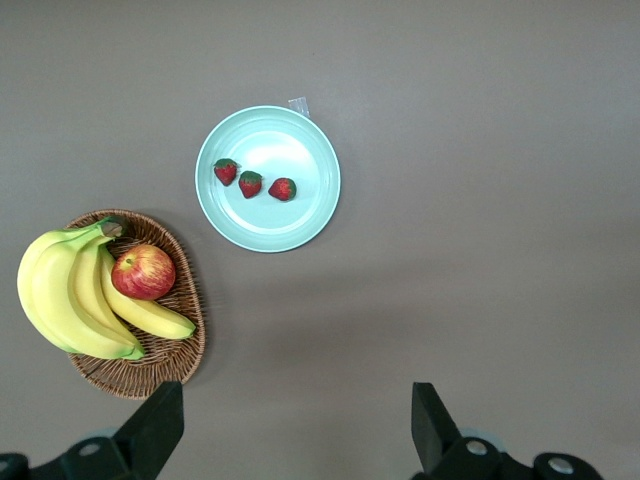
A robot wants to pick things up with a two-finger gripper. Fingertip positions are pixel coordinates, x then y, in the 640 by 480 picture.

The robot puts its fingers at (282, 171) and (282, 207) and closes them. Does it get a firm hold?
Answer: Yes

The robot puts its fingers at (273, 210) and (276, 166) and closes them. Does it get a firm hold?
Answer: Yes

